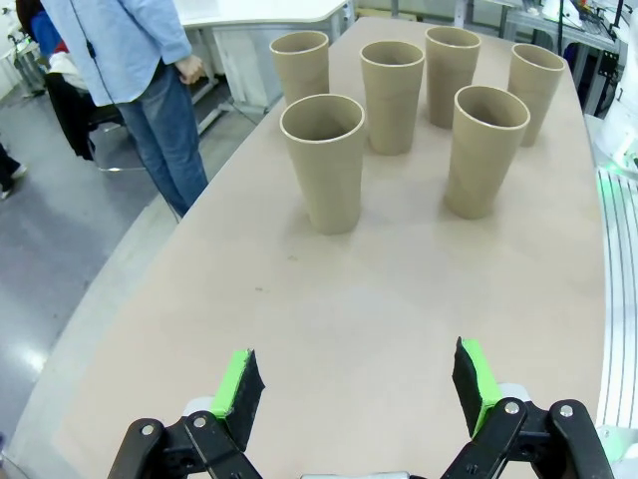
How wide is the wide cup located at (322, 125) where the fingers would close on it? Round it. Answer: About 7 centimeters.
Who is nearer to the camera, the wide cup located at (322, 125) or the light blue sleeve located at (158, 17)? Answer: The wide cup.
